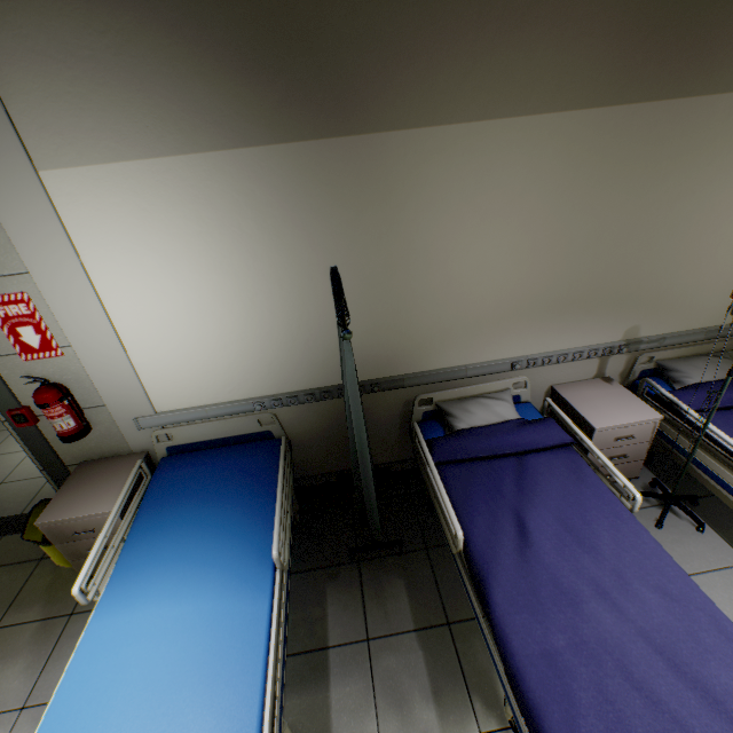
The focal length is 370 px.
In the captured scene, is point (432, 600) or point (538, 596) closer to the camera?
point (538, 596)

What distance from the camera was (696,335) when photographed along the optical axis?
2980 mm

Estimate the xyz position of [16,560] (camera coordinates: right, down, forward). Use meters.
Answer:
(-2.80, 1.55, 2.93)

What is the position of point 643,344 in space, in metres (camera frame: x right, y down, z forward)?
(2.23, -0.18, 2.96)

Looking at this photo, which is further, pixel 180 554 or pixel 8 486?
pixel 8 486

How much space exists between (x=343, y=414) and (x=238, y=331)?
1.04m

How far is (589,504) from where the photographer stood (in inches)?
83.9

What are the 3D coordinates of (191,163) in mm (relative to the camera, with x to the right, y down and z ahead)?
(-950, -1106, 1994)

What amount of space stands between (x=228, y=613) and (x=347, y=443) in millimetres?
1497

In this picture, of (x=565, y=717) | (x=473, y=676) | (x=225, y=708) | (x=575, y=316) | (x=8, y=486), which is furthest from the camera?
(x=8, y=486)

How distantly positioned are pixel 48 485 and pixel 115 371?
2141mm

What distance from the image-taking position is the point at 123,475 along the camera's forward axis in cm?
264

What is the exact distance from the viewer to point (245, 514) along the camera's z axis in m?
2.36

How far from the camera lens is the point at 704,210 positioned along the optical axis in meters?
2.51

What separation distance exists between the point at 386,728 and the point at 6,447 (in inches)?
195

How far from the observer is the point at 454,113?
2039 mm

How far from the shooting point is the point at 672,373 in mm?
2953

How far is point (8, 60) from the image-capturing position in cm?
170

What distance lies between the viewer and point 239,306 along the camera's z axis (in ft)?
7.95

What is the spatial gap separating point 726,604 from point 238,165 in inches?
151

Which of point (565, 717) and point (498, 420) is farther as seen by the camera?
point (498, 420)

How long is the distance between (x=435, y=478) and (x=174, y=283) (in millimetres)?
2038

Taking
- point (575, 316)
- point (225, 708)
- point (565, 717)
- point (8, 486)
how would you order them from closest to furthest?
point (565, 717)
point (225, 708)
point (575, 316)
point (8, 486)
